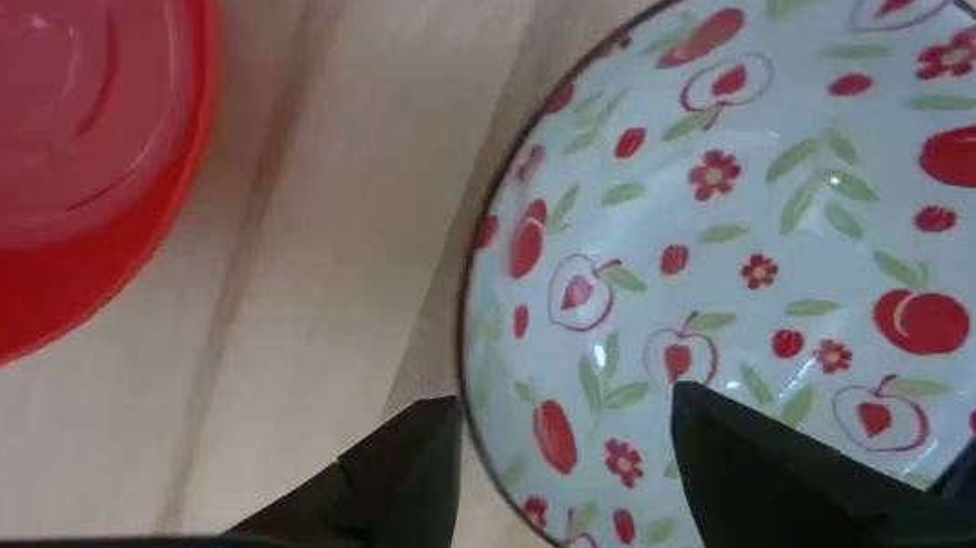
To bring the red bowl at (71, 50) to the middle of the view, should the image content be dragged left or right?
right
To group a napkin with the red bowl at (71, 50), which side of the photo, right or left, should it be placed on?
left
